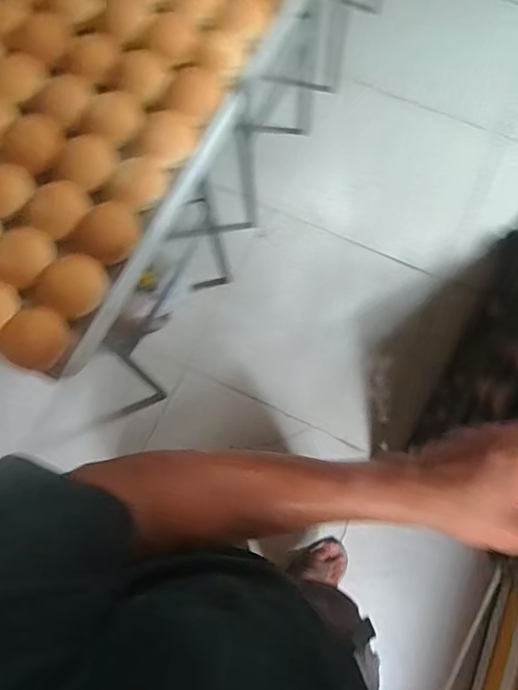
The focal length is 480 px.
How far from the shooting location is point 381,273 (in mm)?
1528

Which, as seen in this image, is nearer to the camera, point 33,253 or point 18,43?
point 33,253

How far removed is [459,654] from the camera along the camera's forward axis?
1173 millimetres

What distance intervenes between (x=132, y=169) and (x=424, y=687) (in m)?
1.294

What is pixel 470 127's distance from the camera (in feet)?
5.155

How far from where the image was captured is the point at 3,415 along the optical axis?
1.250 metres

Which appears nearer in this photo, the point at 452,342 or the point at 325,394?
the point at 452,342

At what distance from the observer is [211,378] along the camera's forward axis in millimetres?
1421

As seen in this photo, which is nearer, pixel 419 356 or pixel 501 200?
pixel 419 356

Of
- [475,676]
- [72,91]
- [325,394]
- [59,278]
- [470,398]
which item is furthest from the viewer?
[325,394]

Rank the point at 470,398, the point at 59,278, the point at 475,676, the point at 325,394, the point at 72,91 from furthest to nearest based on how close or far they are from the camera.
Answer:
the point at 325,394 → the point at 475,676 → the point at 470,398 → the point at 72,91 → the point at 59,278

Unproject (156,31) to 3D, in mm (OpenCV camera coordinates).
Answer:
(-171, -523, 798)

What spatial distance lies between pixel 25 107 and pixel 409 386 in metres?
1.056

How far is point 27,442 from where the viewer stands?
1.251 m

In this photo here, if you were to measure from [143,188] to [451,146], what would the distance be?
1.223 m

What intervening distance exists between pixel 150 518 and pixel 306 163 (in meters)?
1.450

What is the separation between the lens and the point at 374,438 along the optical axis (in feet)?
4.347

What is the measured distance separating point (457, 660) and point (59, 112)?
1.453m

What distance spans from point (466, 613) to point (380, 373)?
25.05 inches

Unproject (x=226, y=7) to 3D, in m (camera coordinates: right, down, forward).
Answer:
(-0.056, -0.577, 0.818)

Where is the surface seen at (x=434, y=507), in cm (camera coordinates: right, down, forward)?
(12.7, 11.8, 34.7)

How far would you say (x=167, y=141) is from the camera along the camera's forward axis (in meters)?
0.747

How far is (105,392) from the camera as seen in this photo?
51.11 inches
